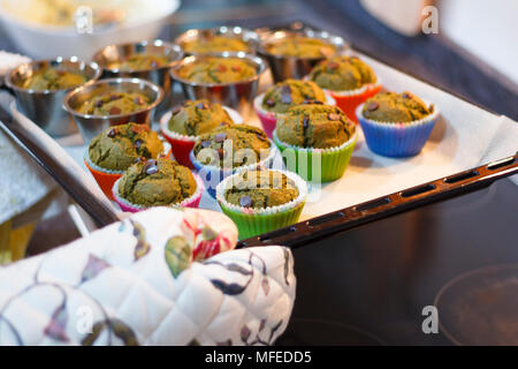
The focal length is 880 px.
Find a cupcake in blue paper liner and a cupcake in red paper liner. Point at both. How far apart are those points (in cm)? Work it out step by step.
Cupcake in blue paper liner: at (230, 153), depth: about 71.5 cm
Cupcake in red paper liner: at (158, 186), depth: about 66.4 cm
Difference across the image: about 5.9 cm
Depth difference = 71.5 - 66.4 = 5.1 cm
Total distance = sqrt(difference across the image^2 + depth difference^2) = sqrt(5.9^2 + 5.1^2) = 7.8 cm
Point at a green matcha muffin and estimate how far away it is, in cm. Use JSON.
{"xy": [261, 200], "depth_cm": 66.2}
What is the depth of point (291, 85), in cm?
81.7
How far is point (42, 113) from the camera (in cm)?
82.2
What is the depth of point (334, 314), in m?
0.73
